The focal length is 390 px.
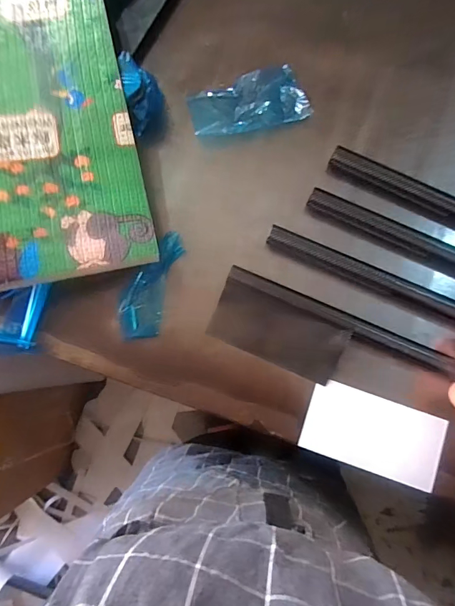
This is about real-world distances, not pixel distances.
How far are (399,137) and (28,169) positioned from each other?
1.438 feet

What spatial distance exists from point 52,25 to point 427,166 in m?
0.470

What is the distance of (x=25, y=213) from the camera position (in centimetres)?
41.7

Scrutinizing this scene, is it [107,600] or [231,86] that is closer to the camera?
[107,600]

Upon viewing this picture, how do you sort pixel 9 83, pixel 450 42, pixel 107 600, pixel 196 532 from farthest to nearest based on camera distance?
1. pixel 450 42
2. pixel 9 83
3. pixel 196 532
4. pixel 107 600

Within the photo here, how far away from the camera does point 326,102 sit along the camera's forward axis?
49.0cm

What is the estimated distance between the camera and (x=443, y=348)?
45.0 cm

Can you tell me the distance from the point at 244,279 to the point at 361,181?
18.8cm

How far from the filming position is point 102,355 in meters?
0.460

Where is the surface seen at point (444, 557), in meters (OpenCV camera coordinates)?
(0.608, 0.713, 1.103)

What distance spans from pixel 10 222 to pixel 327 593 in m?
0.423

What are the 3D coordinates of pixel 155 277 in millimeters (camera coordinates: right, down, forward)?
(-85, -31, 462)

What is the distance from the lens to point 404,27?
0.497 meters

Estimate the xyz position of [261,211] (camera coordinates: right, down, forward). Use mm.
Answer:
(41, -111, 470)

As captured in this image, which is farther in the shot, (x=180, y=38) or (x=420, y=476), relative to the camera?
(x=180, y=38)

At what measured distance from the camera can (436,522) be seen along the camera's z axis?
1104mm

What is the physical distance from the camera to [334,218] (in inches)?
18.32

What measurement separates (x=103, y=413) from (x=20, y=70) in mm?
1000

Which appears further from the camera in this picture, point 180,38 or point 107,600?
point 180,38

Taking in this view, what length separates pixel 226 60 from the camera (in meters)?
0.502

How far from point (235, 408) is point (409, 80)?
1.509 ft

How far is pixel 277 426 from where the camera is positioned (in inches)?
17.49

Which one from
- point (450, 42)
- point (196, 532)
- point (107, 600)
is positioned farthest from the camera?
point (450, 42)
